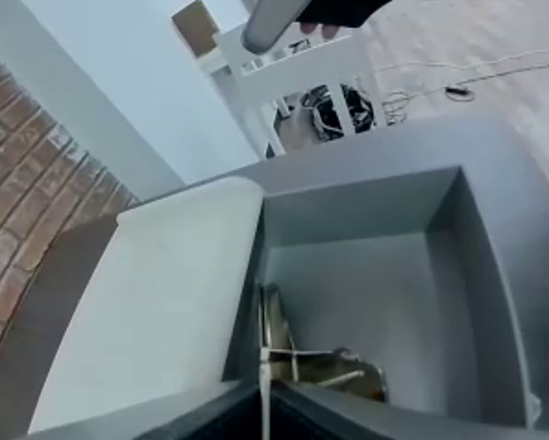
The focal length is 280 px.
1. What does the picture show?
A wrist or gripper camera looks down at a grey surface with a rectangular recess holding a shiny metallic item, beside a flat white panel, with a brick wall and white furniture behind.
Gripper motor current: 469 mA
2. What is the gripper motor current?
469 mA
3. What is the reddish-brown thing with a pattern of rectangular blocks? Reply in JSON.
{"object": "brick wall"}
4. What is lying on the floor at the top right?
Cables
5. Roughly how far is the spot at pixel (x=431, y=389) from the point at (x=145, y=320) in the actual scene (m)?
0.158
